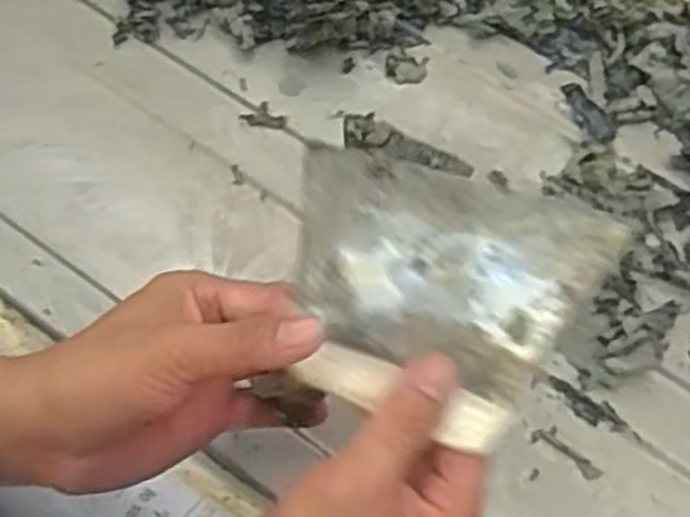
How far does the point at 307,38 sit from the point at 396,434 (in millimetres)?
338

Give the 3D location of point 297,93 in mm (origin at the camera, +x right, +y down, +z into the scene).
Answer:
(-31, -109, 598)

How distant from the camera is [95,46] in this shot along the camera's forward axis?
1.982ft

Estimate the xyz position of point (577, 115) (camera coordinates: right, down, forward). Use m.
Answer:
(0.149, -0.091, 0.588)

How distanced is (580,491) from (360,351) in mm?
195

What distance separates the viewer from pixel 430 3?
0.615m

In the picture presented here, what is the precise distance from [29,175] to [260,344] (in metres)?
0.297

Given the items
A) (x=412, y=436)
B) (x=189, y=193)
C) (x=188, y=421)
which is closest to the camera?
(x=412, y=436)

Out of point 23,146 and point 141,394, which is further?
point 23,146

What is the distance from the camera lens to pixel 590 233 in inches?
13.31

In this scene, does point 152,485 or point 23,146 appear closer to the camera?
point 152,485

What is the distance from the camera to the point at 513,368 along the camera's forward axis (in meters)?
0.345

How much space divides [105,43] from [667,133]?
37.3 centimetres

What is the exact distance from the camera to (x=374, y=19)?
1.998 ft

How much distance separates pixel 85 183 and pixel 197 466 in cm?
19.4

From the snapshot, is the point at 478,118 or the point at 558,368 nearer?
the point at 558,368

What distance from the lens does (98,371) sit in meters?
0.347

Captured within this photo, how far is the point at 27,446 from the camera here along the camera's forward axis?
356mm

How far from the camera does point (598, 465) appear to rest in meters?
0.502

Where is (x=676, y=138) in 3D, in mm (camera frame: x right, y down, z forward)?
(210, -76, 586)

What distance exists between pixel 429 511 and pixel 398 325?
0.238 feet

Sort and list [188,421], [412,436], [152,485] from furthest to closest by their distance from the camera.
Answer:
[152,485] > [188,421] > [412,436]

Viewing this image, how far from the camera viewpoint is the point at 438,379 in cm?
34.6
